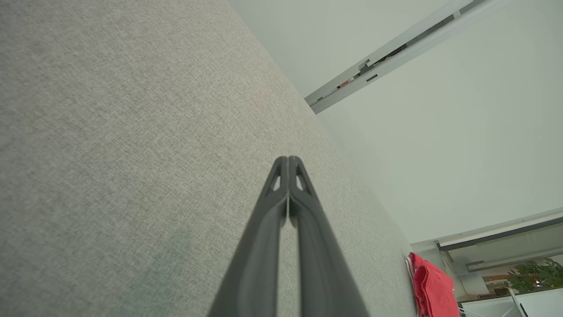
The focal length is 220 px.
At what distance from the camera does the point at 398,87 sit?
680mm

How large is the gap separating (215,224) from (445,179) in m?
1.01

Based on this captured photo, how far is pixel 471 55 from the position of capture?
23.26 inches

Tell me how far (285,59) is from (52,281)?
0.69m

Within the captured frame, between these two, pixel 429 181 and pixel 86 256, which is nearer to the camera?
pixel 86 256

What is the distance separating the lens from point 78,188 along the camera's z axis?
0.373ft

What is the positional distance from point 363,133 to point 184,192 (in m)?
0.75

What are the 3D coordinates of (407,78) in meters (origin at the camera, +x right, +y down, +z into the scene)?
(0.396, -0.228, 0.659)

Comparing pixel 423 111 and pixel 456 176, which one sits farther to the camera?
pixel 456 176

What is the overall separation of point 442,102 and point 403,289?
588 mm

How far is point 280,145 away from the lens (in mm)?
273

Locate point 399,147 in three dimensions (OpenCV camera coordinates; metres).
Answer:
(0.451, -0.016, 0.809)

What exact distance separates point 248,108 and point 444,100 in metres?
0.72

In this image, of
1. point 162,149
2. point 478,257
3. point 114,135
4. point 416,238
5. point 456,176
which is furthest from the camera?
point 478,257

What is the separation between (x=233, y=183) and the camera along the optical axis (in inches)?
7.57

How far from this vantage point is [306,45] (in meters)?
0.64

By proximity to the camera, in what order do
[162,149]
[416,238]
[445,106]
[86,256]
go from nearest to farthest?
[86,256], [162,149], [445,106], [416,238]

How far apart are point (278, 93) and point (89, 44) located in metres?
0.23

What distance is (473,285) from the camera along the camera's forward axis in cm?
334.3

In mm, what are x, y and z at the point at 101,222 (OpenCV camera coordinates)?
(-101, 40, 116)

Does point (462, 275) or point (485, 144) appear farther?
point (462, 275)

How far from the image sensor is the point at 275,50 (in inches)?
26.10

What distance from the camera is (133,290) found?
0.12m
